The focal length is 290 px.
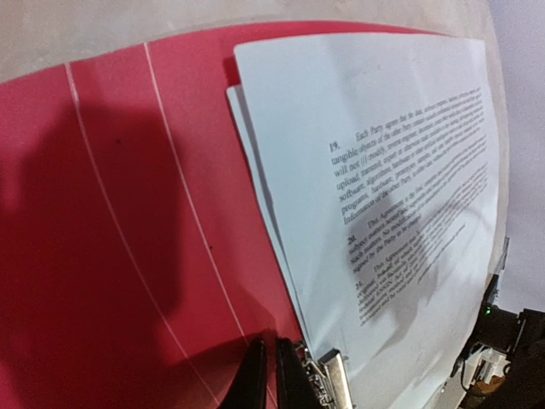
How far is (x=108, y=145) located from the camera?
0.060 metres

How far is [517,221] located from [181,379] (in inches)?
23.90

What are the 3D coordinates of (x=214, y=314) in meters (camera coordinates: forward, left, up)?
(0.083, 0.017, -0.035)

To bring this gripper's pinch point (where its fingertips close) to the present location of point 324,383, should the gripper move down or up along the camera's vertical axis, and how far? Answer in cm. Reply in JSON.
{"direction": "down", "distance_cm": 2.8}

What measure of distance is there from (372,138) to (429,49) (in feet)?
0.266

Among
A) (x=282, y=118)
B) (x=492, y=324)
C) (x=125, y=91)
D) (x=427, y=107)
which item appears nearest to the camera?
(x=125, y=91)

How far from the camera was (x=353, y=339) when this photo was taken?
4.82 inches

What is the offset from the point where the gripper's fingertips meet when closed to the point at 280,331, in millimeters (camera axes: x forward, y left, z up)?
(5, -3, 5)

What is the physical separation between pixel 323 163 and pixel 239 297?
52 millimetres

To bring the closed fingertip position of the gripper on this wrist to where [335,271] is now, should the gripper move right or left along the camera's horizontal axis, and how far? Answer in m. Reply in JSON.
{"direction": "right", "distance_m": 0.024}

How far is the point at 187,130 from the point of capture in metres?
0.072

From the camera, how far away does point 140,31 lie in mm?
61

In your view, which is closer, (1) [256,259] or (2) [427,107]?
(1) [256,259]

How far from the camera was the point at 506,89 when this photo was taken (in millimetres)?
338

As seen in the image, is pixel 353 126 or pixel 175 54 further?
pixel 353 126

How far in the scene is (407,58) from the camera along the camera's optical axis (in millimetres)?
118

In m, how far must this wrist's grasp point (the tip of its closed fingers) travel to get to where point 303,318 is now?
0.017

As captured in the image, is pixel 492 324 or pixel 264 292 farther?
pixel 492 324

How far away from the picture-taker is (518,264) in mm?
445

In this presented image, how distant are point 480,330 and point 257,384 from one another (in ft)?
1.429

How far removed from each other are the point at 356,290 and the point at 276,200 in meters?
0.059

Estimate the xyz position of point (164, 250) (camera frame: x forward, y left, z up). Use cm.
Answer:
(7.2, 2.8, -1.3)

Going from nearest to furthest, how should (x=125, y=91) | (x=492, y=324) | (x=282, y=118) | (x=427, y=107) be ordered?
1. (x=125, y=91)
2. (x=282, y=118)
3. (x=427, y=107)
4. (x=492, y=324)

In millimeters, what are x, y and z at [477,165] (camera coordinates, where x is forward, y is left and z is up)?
(194, -169, 28)

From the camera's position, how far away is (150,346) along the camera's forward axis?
71 mm

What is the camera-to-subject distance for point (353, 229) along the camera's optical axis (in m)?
0.109

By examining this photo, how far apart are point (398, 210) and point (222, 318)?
9.2 centimetres
